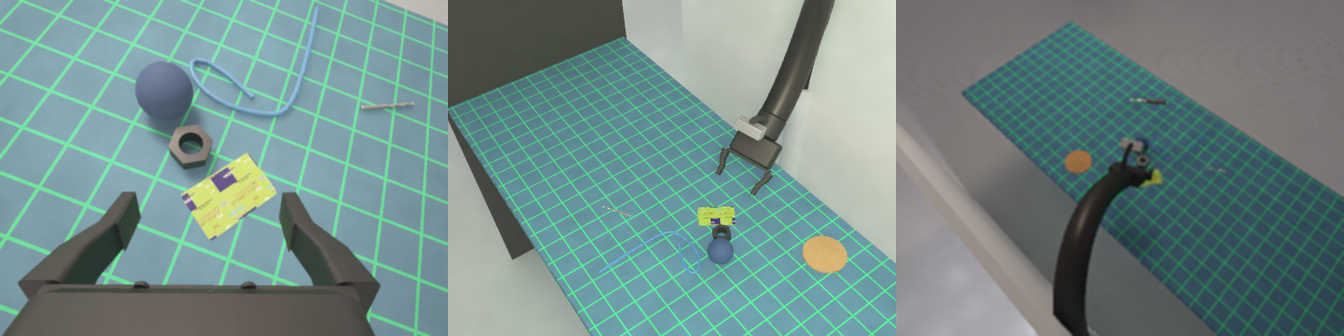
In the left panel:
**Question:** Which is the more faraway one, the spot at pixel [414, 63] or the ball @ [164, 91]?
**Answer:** the spot at pixel [414, 63]

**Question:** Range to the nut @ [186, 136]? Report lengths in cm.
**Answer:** 24.9 cm

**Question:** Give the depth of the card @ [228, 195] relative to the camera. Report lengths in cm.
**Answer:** 24.5 cm

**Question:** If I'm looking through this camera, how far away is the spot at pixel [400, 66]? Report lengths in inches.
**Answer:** 13.2 in

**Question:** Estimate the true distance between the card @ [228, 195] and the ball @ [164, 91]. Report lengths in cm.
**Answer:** 11.7 cm

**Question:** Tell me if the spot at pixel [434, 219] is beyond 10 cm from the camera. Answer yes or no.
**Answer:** yes

